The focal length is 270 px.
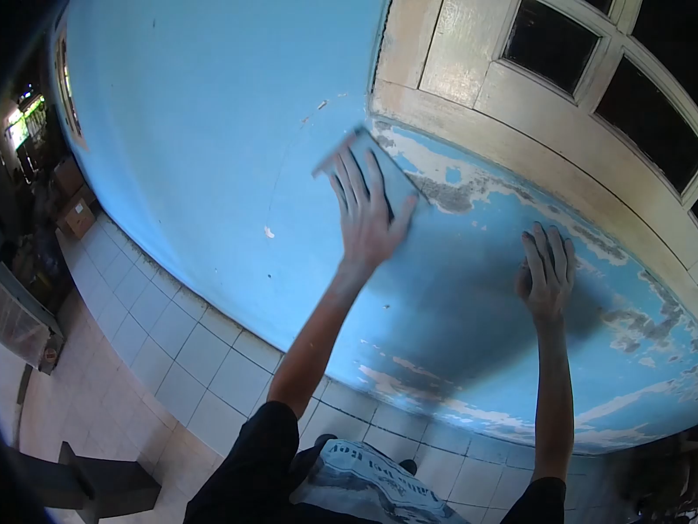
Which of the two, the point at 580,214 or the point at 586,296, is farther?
the point at 586,296

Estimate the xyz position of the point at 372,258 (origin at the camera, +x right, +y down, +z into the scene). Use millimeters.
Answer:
(31, -5, 364)

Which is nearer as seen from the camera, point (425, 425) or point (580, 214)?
point (580, 214)

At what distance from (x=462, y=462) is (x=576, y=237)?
1.488m

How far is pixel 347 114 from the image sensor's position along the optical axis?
11.38 inches

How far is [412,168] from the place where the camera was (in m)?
0.306

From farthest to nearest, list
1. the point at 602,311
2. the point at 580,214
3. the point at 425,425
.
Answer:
the point at 425,425 > the point at 602,311 > the point at 580,214

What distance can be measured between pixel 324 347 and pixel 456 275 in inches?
9.15

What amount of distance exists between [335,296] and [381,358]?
552 millimetres

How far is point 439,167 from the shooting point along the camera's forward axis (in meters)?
0.287

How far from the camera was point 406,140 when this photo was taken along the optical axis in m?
0.283

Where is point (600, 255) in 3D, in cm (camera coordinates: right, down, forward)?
(32.5, -1.2, 23.5)

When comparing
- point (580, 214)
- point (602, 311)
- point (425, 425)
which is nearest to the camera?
point (580, 214)

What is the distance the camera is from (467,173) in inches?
10.78

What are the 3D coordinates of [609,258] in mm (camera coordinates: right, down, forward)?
(341, -7, 228)

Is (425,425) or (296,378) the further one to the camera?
(425,425)

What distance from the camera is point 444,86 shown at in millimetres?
214

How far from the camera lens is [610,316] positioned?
0.917ft

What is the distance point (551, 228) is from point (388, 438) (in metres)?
1.385

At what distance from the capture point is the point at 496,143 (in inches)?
9.13

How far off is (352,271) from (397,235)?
0.259 feet

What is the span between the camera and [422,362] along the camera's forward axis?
728 millimetres

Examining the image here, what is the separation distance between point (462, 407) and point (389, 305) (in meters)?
0.717
